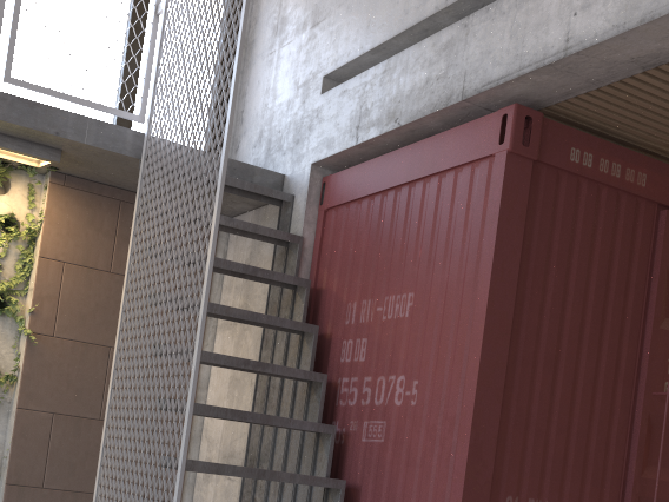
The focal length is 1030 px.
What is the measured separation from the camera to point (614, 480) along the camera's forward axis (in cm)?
517

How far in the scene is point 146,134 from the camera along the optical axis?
6.39 m

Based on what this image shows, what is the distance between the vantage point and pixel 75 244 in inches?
278

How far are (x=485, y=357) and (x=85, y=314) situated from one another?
10.7ft

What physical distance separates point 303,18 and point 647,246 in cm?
299

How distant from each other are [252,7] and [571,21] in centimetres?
394

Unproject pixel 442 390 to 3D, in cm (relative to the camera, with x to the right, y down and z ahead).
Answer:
(53, 68, 505)

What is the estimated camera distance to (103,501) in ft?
19.1

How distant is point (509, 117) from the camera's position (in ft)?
16.6

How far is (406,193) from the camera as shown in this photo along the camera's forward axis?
578cm

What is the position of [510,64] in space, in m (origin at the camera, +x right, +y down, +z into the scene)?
(0.81, -0.84, 4.98)

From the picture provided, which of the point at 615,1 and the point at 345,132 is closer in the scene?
the point at 615,1

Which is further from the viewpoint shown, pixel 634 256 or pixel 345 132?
pixel 345 132

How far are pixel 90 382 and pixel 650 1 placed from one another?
4387 mm

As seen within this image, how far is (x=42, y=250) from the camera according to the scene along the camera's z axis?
274 inches

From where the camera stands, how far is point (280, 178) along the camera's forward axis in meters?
6.96

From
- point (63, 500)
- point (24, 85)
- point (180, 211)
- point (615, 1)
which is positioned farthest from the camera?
point (63, 500)

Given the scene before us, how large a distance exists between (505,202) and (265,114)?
2.91m

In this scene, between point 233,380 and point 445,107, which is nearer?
point 445,107

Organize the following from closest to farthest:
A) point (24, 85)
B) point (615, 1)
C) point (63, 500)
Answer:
point (615, 1) → point (24, 85) → point (63, 500)

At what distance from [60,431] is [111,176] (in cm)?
172

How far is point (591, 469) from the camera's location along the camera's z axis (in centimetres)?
510

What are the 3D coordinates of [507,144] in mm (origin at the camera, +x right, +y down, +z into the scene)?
(816, -492, 5028)
